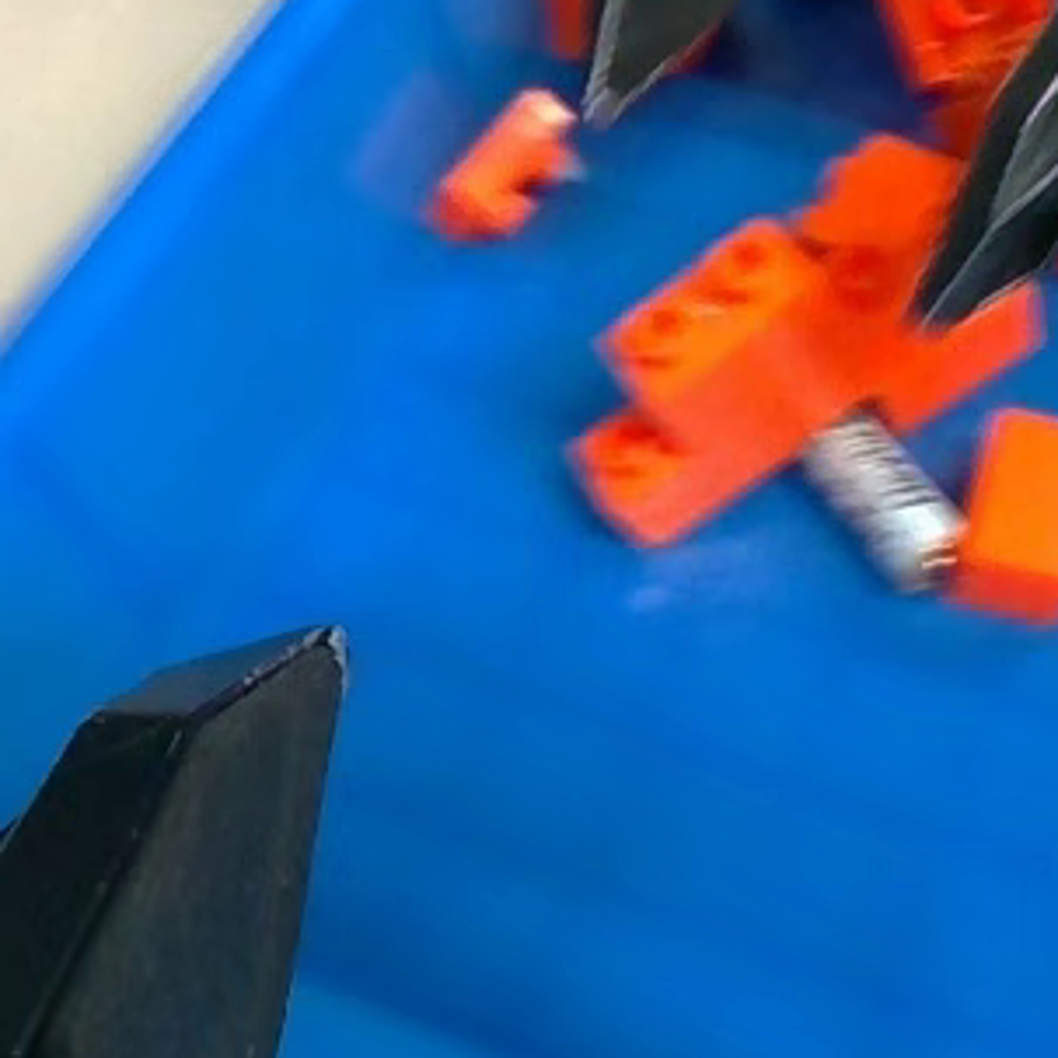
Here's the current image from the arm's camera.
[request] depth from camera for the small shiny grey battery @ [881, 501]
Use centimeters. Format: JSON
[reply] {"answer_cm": 21.8}
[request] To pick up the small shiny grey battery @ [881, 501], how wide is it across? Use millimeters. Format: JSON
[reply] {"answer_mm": 14}
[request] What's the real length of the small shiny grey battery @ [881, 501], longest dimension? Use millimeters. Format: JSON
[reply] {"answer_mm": 30}
